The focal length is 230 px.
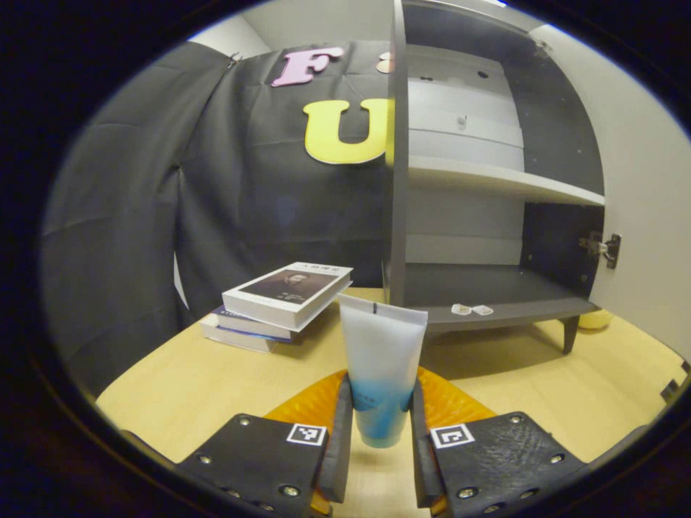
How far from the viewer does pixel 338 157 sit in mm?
654

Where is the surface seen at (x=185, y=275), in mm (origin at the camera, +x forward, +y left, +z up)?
(747, 641, -70)

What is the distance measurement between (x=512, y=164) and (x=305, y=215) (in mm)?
620

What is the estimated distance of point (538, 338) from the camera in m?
0.324

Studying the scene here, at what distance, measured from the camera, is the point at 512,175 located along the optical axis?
197 mm

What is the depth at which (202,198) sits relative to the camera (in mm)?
714

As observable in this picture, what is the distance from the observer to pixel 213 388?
0.262 meters

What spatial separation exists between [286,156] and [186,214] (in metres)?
0.450

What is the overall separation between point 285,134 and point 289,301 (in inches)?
25.80

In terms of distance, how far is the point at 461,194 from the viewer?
0.443m

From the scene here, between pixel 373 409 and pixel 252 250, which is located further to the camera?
pixel 252 250

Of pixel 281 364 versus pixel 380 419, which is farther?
pixel 281 364

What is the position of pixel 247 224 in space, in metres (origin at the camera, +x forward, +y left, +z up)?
(0.732, 0.338, 0.134)

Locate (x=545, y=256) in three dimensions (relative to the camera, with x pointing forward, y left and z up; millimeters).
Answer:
(353, -425, 9)

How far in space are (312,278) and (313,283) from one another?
0.031 m

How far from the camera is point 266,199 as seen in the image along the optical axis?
708 millimetres

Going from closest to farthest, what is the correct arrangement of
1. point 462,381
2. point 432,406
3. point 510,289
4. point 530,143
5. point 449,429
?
point 449,429
point 432,406
point 462,381
point 510,289
point 530,143

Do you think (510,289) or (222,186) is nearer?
(510,289)

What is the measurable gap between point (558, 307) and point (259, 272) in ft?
2.690

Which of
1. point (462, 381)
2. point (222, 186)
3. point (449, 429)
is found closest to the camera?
point (449, 429)

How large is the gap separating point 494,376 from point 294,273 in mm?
456

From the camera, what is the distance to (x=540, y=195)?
0.855 ft

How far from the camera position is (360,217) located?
68.5cm
